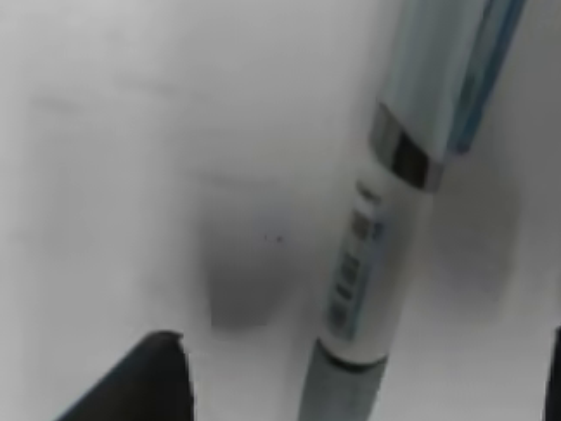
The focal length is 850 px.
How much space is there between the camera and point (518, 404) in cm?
14.9

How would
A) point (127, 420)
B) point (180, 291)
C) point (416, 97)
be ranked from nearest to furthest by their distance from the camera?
point (127, 420) < point (416, 97) < point (180, 291)

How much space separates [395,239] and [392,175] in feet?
0.034

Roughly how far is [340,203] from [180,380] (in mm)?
36

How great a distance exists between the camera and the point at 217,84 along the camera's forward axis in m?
0.122

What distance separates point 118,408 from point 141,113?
1.80 inches

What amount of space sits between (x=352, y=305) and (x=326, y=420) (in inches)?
0.97

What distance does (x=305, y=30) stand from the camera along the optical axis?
0.118m

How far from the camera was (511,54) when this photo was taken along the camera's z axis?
0.386 feet

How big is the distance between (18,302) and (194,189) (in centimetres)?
3.5

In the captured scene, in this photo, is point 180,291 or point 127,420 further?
point 180,291

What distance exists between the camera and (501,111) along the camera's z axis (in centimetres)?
12.2

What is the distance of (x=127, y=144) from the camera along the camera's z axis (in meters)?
0.127

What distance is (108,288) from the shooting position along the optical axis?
5.50 inches

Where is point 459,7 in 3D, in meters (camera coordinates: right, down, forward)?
(0.024, -0.027, 0.112)

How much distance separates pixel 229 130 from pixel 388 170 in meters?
0.024

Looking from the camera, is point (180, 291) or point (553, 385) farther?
point (180, 291)

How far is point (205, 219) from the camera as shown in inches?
5.23

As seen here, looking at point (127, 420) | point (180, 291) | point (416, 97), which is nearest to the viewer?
point (127, 420)

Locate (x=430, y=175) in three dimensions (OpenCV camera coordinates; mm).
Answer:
(21, -5, 121)

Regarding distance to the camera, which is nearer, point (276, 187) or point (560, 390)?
point (560, 390)

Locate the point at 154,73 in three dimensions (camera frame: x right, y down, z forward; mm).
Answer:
(-17, -19, 122)

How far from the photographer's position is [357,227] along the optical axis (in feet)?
0.415
